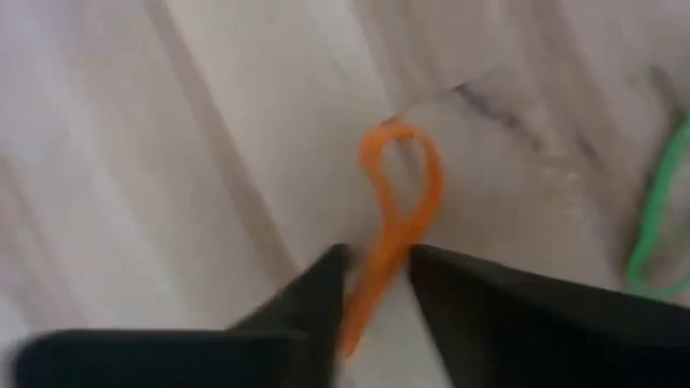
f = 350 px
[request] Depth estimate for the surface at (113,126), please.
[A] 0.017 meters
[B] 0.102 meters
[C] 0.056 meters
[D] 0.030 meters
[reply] B
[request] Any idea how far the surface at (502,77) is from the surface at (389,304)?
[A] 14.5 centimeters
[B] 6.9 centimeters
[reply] B
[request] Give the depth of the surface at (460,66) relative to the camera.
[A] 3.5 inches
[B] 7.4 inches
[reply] A
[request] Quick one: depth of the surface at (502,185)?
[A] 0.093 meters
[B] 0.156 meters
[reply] A
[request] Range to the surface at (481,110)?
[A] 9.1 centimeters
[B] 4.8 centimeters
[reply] A
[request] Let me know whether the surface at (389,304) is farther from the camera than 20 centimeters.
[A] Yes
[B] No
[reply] B
